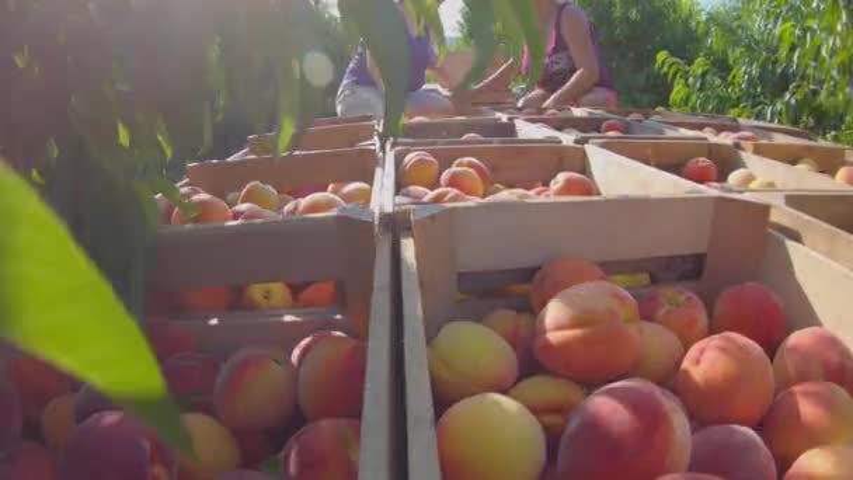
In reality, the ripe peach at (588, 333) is 2.9 inches wide.
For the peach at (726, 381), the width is 2.7 inches.
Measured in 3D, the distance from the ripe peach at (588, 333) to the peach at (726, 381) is 4.0 inches.
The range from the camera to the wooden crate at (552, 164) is 44.9 inches.
